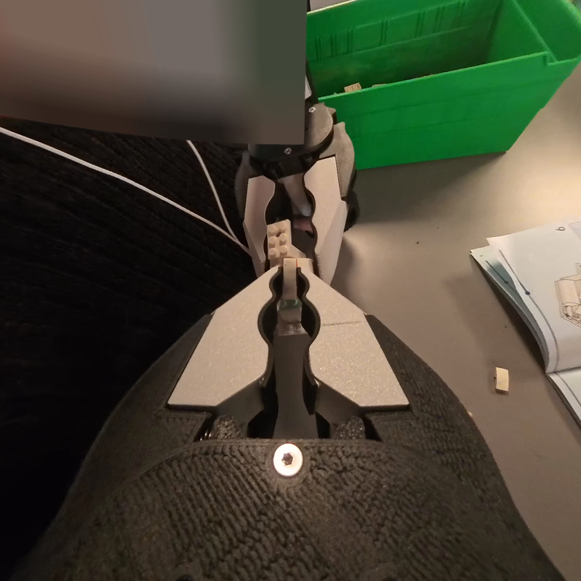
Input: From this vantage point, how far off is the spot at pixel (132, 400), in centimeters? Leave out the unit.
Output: 6.6
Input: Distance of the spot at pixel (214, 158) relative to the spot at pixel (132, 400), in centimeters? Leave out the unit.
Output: 23.1
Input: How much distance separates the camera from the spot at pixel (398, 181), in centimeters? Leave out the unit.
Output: 30.9
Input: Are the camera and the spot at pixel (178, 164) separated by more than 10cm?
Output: yes
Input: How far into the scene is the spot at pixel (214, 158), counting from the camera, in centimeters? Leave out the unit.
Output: 23.4
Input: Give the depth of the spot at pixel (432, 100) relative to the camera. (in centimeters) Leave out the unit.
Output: 24.2
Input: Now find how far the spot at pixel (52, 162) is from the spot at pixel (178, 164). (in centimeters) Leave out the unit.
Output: 8.5
